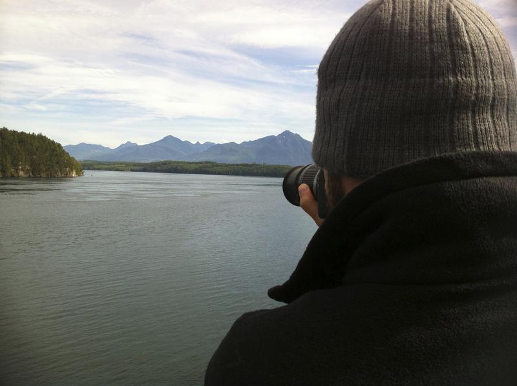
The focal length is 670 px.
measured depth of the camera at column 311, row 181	4.1ft
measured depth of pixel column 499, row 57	4.1ft
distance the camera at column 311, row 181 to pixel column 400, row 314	1.0ft
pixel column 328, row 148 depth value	4.1ft
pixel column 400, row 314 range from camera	4.0ft
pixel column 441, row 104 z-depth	4.1ft
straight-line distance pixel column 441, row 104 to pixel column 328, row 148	0.7ft
